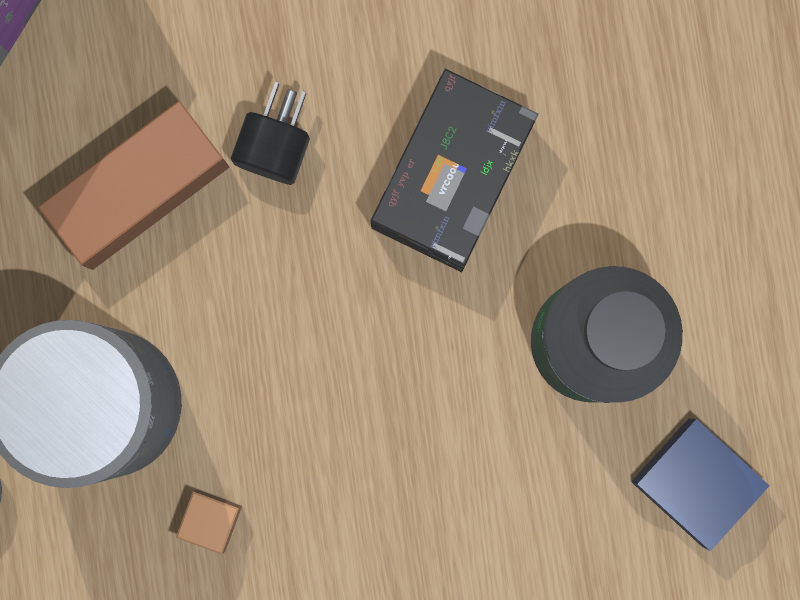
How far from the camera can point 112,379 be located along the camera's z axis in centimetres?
81.6

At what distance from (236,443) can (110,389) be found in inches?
5.14

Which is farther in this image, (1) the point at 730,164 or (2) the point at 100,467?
(1) the point at 730,164

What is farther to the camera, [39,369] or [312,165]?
[312,165]

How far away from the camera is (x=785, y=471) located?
935mm

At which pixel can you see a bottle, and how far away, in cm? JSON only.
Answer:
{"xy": [607, 336], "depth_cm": 79.5}

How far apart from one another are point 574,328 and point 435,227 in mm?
103

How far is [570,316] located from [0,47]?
11.44 inches

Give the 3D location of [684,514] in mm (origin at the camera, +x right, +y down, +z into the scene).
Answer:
(124, 94, 909)

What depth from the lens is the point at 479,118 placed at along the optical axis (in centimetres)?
89.9

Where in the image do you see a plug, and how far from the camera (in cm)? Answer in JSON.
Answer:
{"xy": [272, 141], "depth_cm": 91.0}

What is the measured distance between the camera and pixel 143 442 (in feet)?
2.71

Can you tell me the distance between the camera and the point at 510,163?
0.90 metres

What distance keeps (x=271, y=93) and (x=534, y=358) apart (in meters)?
0.17

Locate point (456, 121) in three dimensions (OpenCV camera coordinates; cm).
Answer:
(2.4, -7.7, 89.9)

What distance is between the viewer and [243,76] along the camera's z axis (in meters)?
0.94

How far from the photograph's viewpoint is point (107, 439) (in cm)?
81.5

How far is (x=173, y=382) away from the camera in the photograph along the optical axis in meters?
0.91
